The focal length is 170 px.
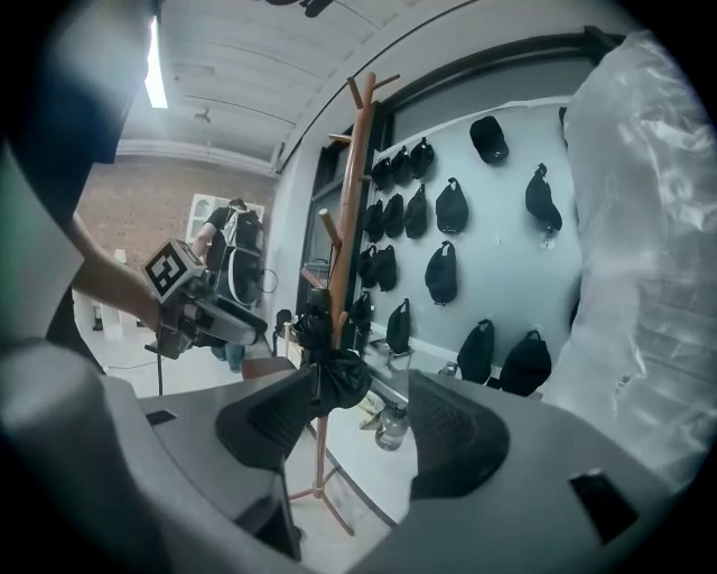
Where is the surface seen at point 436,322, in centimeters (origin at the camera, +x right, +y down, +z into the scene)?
(35.6, 16.3, 74.4)

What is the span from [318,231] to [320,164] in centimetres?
94.6

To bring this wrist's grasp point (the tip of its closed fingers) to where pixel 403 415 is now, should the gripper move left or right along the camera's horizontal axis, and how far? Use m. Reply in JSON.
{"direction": "right", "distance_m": 0.179}

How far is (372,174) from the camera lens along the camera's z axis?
1.04 meters

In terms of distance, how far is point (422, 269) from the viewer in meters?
0.82

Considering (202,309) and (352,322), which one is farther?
(352,322)

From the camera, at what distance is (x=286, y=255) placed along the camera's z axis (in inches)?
69.38

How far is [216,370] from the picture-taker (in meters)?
1.30

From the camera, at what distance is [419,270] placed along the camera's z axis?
32.81 inches

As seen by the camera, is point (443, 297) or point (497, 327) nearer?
point (497, 327)

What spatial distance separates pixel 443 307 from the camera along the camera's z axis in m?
0.72

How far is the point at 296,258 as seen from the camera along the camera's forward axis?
6.019 ft

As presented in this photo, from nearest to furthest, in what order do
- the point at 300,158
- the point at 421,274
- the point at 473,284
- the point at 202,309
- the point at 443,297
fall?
the point at 202,309 < the point at 473,284 < the point at 443,297 < the point at 421,274 < the point at 300,158

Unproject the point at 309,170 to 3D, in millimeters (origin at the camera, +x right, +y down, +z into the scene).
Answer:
(-602, -1392, 1750)

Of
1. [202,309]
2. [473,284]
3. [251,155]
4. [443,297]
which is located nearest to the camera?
[202,309]

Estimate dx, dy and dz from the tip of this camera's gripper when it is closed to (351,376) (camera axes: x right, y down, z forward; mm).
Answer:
(-11, 126, 213)

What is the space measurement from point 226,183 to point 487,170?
3187 mm

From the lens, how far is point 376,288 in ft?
3.49

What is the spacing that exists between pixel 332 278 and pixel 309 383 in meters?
0.28

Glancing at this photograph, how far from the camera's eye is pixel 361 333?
1228 mm

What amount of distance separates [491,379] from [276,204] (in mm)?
2945

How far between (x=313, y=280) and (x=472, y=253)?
2.115 feet

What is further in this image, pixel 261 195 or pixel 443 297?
pixel 261 195

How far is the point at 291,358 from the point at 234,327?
122.1cm

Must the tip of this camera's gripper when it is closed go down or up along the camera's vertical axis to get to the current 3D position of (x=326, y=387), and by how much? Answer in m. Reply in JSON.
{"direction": "down", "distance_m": 0.135}

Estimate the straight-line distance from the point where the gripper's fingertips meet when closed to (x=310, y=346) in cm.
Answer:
23.3

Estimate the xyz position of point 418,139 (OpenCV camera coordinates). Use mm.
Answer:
(362, -920, 825)
